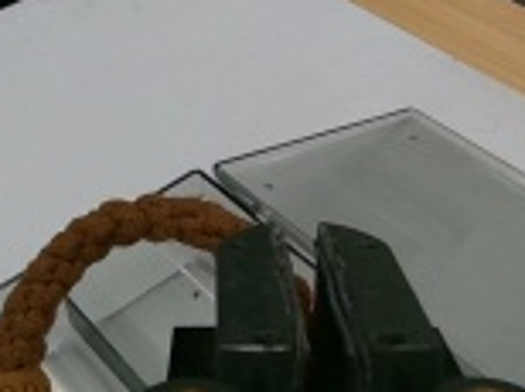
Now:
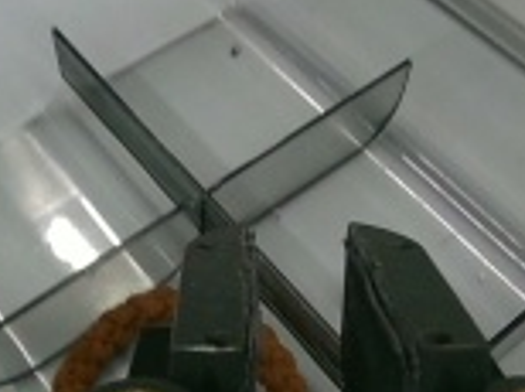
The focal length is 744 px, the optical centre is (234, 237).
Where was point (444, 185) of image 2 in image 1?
out of view
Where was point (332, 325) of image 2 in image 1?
out of view
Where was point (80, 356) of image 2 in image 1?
out of view
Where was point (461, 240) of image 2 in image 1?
out of view
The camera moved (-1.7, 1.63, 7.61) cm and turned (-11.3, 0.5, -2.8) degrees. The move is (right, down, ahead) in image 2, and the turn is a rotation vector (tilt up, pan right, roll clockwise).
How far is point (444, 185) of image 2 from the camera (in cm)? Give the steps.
Same point in image 1: out of view, so can't triangulate
Estimated depth ≈ 17.7 cm
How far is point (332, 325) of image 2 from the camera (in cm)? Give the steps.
Same point in image 1: out of view, so can't triangulate
Estimated depth ≈ 16.1 cm
